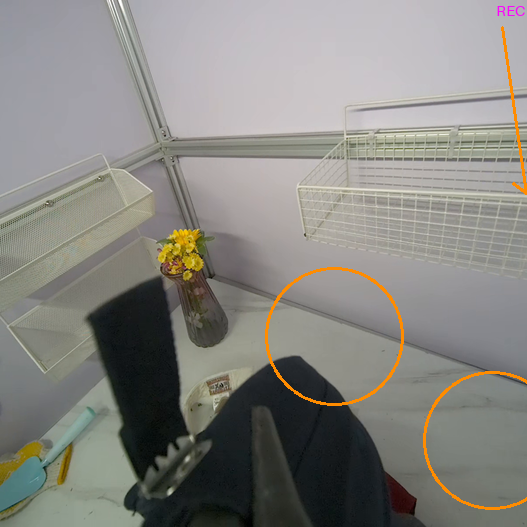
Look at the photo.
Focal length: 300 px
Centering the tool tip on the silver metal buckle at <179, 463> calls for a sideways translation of 2 centimeters left.
